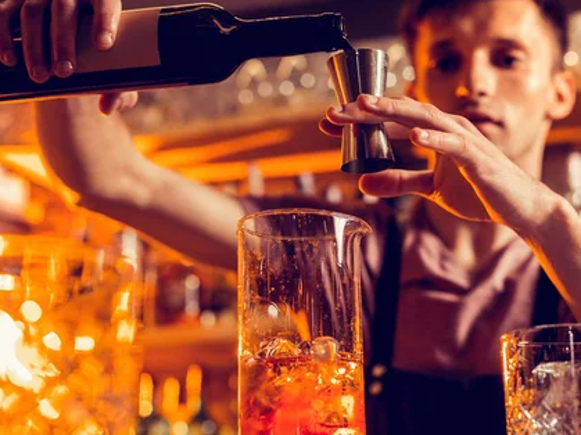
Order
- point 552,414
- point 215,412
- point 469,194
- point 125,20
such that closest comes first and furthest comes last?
point 552,414 → point 125,20 → point 469,194 → point 215,412

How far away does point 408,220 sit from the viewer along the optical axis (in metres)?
1.58

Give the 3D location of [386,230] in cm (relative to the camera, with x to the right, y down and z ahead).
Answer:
(16, 2, 153)

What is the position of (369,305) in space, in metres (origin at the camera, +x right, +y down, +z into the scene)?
(0.13, 0.14, 1.44)

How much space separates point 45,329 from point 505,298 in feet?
3.22

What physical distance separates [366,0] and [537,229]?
1.31 metres

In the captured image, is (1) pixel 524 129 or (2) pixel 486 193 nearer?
(2) pixel 486 193

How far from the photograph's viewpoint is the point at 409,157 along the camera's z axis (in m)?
2.25

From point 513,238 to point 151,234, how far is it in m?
0.59

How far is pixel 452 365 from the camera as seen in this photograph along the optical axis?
1.32 meters

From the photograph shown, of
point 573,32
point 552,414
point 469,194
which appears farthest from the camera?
point 573,32

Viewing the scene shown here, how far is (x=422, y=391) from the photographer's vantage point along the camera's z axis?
131cm

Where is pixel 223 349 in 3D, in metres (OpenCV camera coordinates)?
(-0.17, 0.34, 2.32)

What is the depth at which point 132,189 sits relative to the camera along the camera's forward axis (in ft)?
4.53

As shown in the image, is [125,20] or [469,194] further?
[469,194]

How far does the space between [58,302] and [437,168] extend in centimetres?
55

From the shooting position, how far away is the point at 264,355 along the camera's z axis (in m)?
0.66

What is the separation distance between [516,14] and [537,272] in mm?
413

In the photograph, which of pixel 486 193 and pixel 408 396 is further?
pixel 408 396

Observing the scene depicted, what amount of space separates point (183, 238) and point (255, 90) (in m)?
1.01

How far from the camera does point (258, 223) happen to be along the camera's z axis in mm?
697

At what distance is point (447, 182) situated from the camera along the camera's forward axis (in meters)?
0.93

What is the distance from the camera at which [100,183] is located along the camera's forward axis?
1.33 meters
